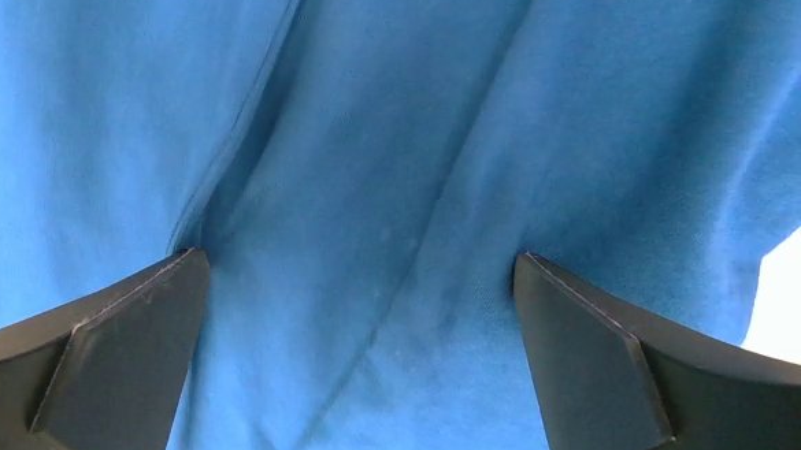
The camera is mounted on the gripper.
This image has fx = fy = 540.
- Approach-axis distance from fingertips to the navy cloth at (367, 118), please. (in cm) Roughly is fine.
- Looks like 2 centimeters.
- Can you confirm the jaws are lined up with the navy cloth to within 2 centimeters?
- No
